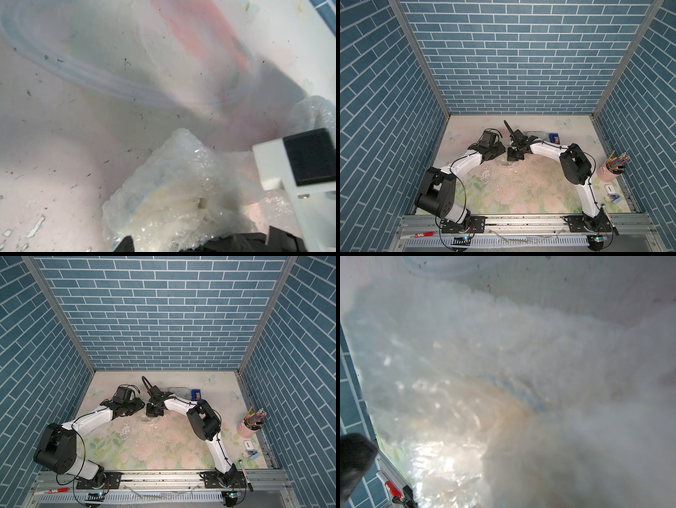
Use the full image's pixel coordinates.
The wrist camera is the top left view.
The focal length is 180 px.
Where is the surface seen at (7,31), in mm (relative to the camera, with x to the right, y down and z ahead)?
(-114, -63, 143)

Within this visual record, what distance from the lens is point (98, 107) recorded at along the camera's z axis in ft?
0.544

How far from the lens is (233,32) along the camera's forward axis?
0.243m

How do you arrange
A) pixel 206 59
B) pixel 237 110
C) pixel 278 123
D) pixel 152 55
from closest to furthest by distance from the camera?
1. pixel 152 55
2. pixel 206 59
3. pixel 237 110
4. pixel 278 123

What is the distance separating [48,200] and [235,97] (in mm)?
230

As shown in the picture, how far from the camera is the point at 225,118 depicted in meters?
0.231

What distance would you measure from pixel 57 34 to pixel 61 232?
150 millimetres

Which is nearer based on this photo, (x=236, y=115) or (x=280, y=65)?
(x=236, y=115)

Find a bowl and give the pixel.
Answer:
(143, 200)

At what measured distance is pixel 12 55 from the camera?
14.3 centimetres

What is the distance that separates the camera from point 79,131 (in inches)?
6.25

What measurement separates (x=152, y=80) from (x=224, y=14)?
13.9 centimetres

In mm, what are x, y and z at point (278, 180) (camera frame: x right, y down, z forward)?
(70, 32, 105)

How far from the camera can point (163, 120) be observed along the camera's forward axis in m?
0.192

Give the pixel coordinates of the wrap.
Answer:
[182,186]

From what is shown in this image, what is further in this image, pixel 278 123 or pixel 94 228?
pixel 278 123

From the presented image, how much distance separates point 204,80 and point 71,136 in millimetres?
151

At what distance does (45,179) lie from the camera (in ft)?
0.484

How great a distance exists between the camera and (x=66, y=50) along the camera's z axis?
0.157 m
